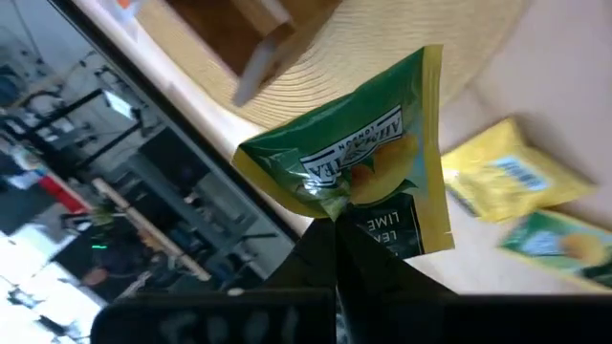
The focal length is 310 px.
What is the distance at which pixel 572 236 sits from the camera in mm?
196

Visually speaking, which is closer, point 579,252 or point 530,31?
point 530,31

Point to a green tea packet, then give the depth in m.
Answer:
[368, 167], 0.097 m

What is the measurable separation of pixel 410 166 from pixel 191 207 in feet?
9.124

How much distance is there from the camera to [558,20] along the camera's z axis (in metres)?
0.130

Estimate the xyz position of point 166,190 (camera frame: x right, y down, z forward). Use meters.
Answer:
(-1.172, 0.130, 2.550)

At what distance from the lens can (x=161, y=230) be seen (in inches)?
102.89

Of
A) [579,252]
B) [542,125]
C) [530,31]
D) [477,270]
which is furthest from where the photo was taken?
[477,270]

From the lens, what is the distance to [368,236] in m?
0.086

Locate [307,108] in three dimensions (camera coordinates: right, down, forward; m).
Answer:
(-0.001, -0.058, 0.269)

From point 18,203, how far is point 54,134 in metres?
0.749

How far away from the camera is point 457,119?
7.49 inches

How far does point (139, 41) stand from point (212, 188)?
2.742m

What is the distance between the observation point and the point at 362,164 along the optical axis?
0.096 meters

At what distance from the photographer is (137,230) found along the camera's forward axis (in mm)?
2686

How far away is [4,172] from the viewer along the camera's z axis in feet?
7.842

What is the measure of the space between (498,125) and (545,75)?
0.034 meters

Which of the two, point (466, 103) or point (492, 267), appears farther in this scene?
point (492, 267)
